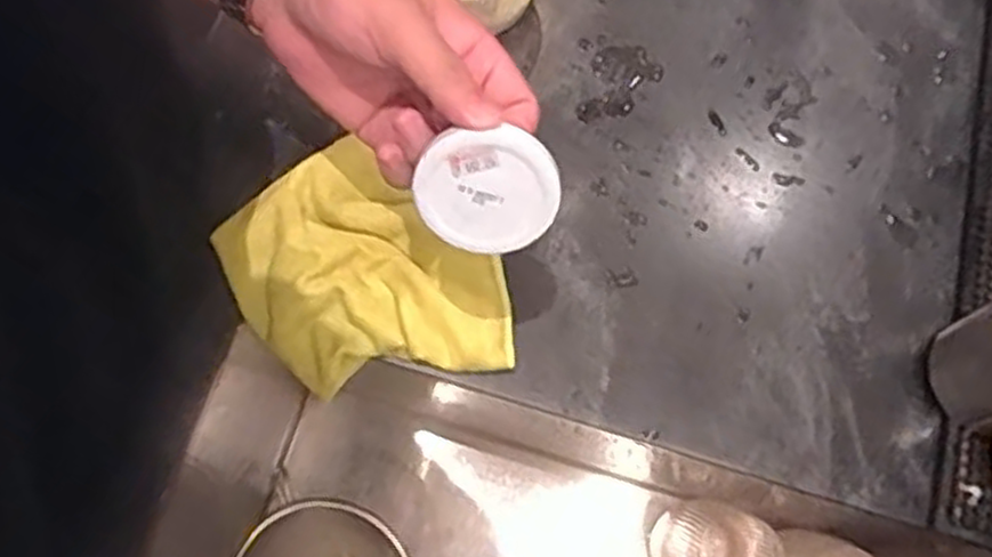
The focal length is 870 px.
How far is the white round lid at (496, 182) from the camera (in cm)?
38.3
